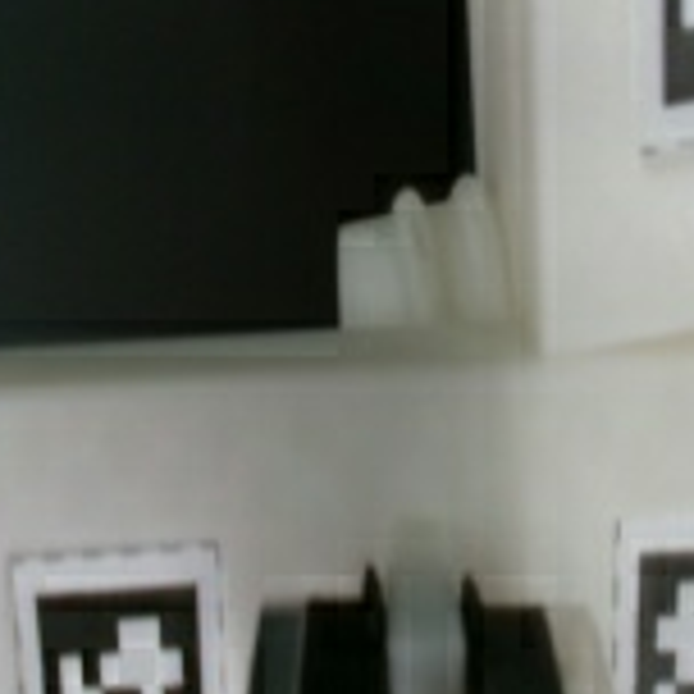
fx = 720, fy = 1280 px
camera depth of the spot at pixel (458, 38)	13.7 cm
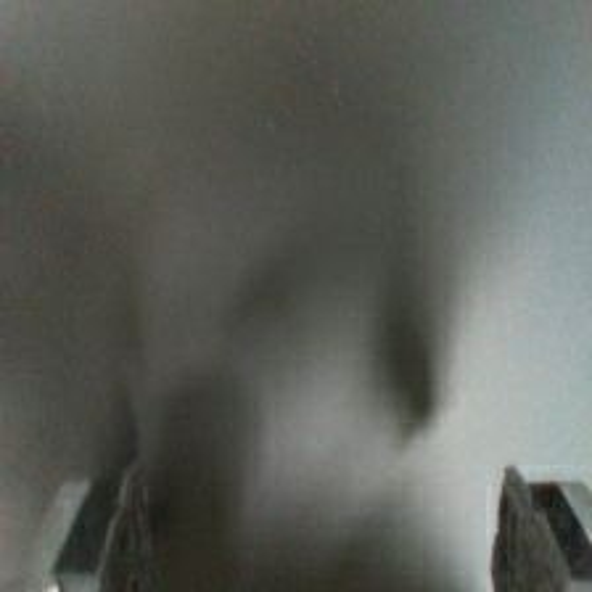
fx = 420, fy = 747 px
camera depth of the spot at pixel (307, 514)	10.3 cm
